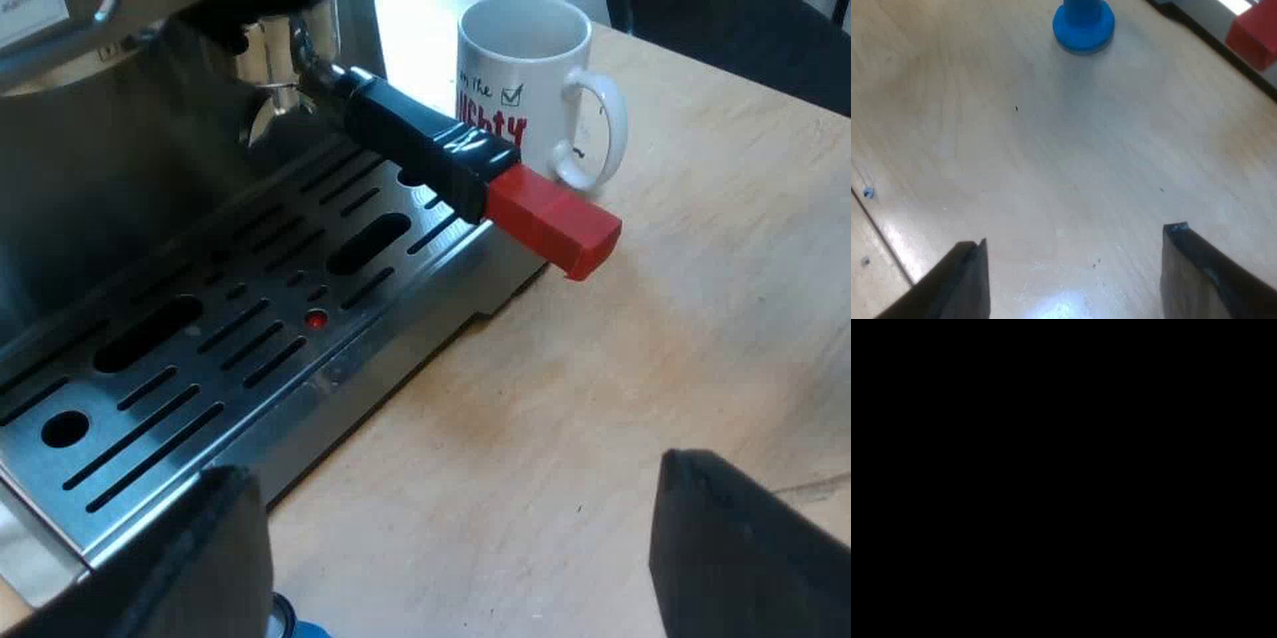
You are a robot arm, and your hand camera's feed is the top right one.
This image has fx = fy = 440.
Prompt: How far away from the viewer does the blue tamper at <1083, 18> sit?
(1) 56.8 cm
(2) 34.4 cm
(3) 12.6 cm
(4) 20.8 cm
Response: 2

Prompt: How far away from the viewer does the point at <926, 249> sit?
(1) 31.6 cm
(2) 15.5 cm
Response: 1

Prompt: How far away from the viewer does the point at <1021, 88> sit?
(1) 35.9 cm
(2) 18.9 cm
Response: 1

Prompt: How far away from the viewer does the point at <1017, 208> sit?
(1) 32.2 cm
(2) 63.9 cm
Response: 1

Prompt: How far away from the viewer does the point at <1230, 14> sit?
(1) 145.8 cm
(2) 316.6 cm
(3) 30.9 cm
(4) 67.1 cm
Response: 3

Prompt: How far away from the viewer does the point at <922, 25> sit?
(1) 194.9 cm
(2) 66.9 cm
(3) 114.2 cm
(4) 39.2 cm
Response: 4

